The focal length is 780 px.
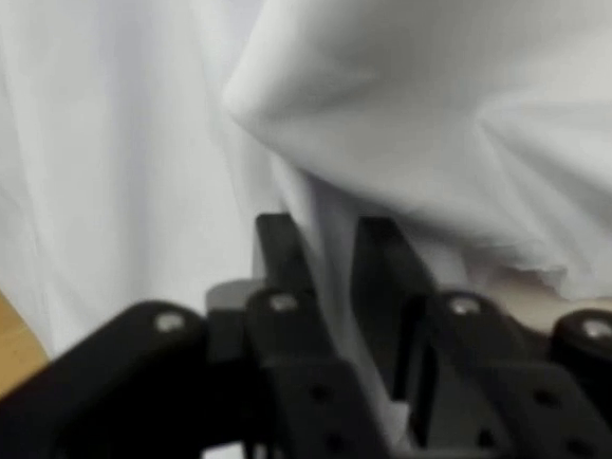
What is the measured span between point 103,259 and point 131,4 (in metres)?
0.070

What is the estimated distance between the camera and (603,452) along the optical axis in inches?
3.75

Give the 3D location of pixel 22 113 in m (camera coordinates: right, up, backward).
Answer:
(-0.073, 0.030, -0.193)

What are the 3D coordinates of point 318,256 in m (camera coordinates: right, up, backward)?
(0.002, -0.006, -0.171)

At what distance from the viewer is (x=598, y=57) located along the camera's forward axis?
0.553 feet

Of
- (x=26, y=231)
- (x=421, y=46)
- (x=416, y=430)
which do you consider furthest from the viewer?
(x=26, y=231)

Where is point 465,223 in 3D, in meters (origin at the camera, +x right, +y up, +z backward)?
(0.033, 0.001, -0.170)

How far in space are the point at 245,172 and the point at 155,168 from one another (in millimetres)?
29

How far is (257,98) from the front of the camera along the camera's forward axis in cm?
14.9

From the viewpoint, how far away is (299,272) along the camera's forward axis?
14.1 cm

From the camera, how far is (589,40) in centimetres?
17.0

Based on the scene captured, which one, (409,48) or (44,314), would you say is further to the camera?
(44,314)

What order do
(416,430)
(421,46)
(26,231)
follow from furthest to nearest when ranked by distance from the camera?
(26,231)
(421,46)
(416,430)

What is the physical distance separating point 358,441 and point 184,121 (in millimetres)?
111

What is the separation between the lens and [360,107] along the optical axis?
159 mm

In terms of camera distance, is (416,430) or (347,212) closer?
(416,430)

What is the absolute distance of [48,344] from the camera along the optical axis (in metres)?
0.285

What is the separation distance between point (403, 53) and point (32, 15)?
0.090m

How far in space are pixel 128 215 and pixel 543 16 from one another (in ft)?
0.357

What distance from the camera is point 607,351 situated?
0.404 ft

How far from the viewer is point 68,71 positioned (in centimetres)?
18.5

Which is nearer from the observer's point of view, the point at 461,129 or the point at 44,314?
the point at 461,129

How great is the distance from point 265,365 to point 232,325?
2.4cm
